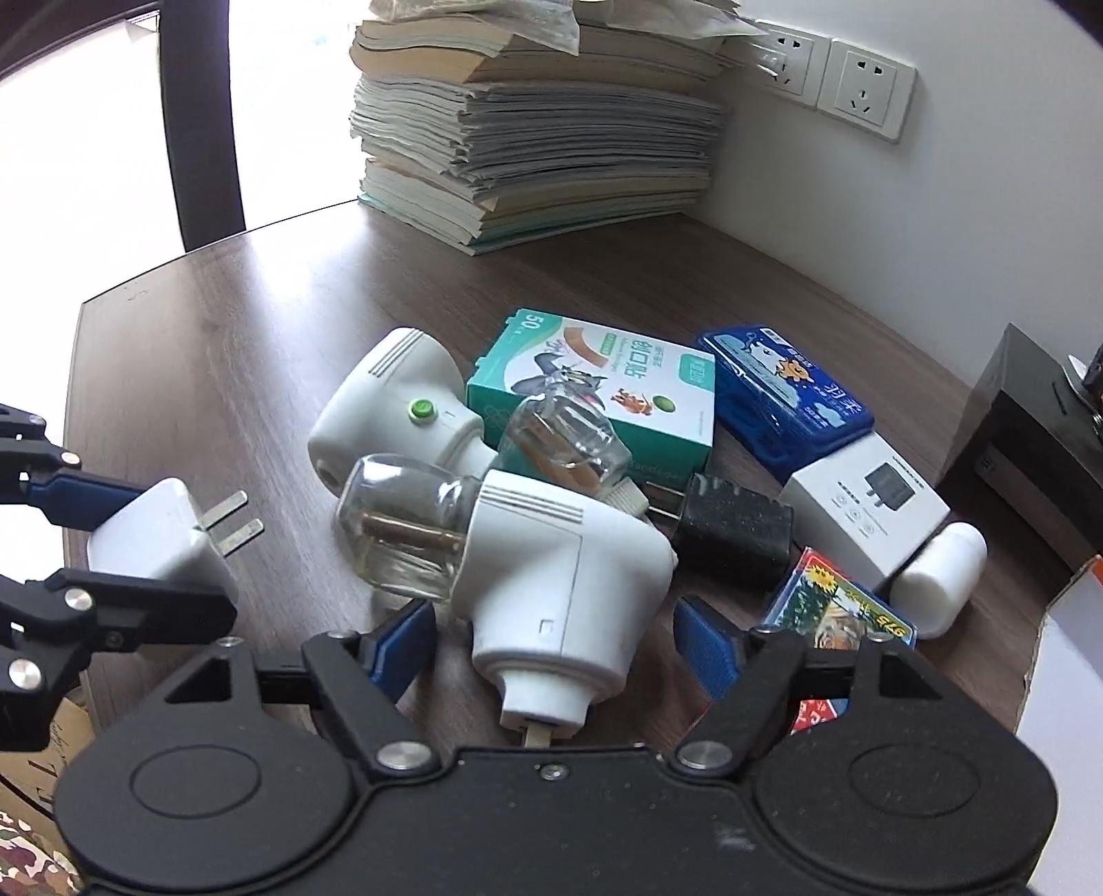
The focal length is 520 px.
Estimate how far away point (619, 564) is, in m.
0.119
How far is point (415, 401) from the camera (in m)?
0.164
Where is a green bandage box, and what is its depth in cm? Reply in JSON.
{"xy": [656, 390], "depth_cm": 20.7}
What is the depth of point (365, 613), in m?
0.160
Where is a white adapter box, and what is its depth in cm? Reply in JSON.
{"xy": [867, 511], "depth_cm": 17.9}
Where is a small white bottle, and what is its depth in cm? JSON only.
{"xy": [932, 589], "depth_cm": 15.6}
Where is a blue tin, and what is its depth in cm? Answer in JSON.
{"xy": [791, 415], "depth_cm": 20.8}
